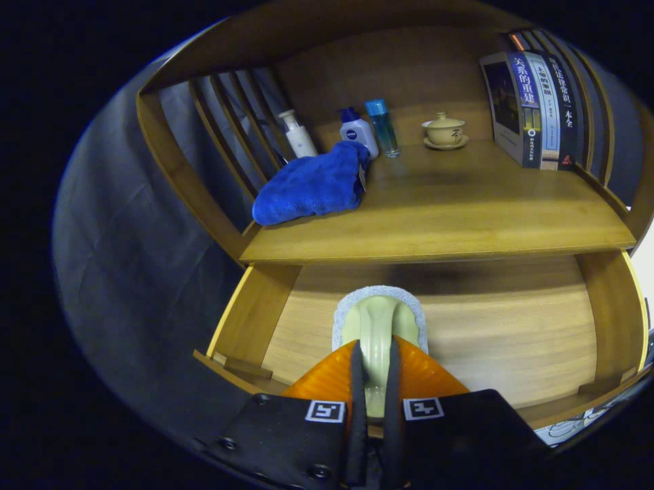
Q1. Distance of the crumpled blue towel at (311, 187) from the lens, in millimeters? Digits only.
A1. 293

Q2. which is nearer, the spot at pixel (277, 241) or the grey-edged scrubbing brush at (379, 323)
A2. grey-edged scrubbing brush at (379, 323)

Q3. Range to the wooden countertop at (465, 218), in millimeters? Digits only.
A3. 195

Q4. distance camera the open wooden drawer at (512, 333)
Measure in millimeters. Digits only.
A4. 165

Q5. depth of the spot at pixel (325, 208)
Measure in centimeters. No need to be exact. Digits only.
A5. 30

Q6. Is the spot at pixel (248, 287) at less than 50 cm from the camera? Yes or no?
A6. yes

